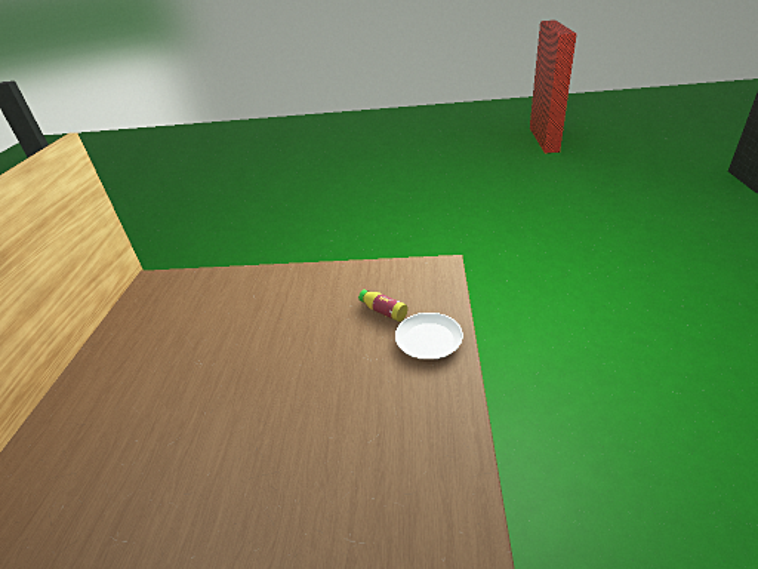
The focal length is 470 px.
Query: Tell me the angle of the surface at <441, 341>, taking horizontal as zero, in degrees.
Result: 0
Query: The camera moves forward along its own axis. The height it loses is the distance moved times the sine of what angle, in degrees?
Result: 37
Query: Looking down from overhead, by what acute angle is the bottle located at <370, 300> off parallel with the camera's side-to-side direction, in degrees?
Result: 39
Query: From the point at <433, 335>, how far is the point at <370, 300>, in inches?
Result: 6.7
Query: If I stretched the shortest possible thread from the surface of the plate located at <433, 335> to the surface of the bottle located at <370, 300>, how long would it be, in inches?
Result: 0.6
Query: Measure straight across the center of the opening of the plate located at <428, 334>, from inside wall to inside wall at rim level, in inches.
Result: 5.6
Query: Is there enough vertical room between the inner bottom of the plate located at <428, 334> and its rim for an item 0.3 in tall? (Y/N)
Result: Y
